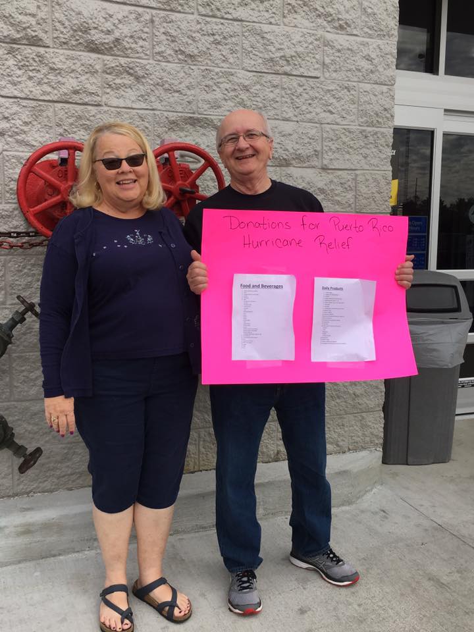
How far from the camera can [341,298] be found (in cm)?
227

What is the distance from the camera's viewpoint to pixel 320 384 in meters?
2.38

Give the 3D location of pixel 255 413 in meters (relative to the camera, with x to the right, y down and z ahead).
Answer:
(0.08, 0.40, 2.26)

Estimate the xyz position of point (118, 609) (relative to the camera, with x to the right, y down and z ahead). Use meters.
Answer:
(-0.46, 1.13, 2.13)

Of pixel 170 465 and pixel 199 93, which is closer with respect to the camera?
pixel 170 465

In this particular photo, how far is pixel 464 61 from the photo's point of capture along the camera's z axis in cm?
435

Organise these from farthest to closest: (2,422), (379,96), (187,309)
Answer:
1. (379,96)
2. (2,422)
3. (187,309)

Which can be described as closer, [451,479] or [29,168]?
[29,168]

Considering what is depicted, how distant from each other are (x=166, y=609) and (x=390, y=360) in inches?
53.6

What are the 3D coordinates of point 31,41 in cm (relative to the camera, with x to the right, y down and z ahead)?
(-96, -128, 259)

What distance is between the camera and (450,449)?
3768 millimetres

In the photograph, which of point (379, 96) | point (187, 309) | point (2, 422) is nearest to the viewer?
point (187, 309)

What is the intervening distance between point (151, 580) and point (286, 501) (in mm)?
1042

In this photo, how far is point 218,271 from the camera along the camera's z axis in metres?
2.14

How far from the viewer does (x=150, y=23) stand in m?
2.77

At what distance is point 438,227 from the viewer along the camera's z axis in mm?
4469

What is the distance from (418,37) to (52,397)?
12.8ft

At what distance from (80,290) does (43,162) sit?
98cm

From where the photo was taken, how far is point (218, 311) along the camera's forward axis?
214cm

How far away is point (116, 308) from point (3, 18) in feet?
5.26

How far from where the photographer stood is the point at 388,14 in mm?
3160

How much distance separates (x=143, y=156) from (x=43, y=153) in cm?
69

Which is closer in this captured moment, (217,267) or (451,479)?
(217,267)
